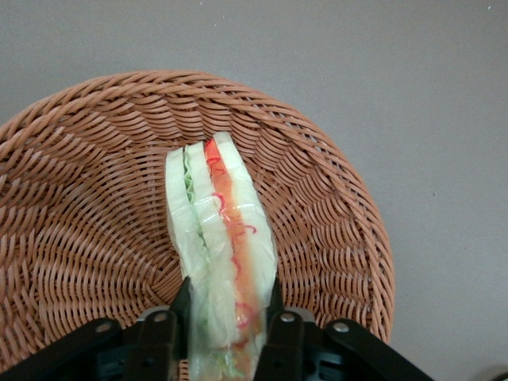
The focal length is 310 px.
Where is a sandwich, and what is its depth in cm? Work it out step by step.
Position in the image: (218, 227)
Opposite edges: (181, 264), (276, 250)
Size in the image = √((276 - 181)² + (264 - 250)²) = 96 px
True size ≈ 4.6 cm
Depth = focal length × true size / size in the image = 310 × 4.6 / 96 = 14.9 cm
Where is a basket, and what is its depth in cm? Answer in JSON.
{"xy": [79, 198], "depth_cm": 22.4}
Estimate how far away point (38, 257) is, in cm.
22.6
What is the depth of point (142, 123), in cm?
20.7
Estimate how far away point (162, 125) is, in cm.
21.1
